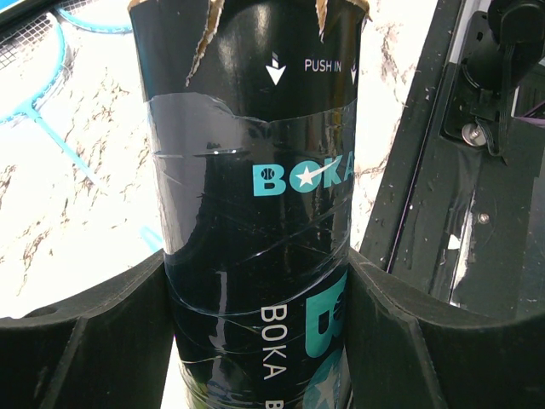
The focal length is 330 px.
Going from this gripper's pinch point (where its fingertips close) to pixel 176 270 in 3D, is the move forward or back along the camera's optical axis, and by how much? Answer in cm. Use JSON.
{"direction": "back", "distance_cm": 5.1}

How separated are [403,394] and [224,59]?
0.082 meters

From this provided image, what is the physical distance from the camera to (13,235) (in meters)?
0.335

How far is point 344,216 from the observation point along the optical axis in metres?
0.098

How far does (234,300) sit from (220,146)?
0.041m

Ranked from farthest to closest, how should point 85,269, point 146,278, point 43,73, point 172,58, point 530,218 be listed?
point 43,73
point 530,218
point 85,269
point 146,278
point 172,58

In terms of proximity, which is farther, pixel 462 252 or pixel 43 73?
pixel 43 73

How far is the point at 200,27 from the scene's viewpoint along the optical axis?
0.232 feet

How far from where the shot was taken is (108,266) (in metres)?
0.327

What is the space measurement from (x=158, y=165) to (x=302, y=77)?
0.045 metres

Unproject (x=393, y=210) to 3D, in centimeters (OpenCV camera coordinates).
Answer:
(12.7, 0.2, 35.4)

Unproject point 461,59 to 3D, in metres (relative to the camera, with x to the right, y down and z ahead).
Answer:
(0.230, -0.184, 0.407)

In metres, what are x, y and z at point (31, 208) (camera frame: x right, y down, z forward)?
(-0.254, 0.000, 0.345)

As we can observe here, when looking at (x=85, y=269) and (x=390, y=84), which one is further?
(x=390, y=84)

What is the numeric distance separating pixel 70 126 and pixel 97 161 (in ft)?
0.191

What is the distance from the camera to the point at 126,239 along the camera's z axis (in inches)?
13.24

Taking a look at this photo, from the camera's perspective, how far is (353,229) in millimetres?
345

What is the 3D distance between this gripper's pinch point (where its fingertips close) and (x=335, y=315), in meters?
0.053

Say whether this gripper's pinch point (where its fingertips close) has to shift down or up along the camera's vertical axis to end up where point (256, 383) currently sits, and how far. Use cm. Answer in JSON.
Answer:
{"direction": "down", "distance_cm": 3.3}

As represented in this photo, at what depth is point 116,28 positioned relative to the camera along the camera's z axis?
0.415m

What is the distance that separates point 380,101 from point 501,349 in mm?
392

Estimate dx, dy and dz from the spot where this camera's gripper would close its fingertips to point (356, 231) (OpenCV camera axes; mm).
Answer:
(91, 5, 195)

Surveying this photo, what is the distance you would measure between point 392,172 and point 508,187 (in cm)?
12.7

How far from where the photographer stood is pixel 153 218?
34.4cm

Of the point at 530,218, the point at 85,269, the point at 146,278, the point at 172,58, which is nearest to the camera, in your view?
the point at 172,58

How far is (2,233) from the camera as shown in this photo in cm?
33.6

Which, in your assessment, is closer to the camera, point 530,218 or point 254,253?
point 254,253
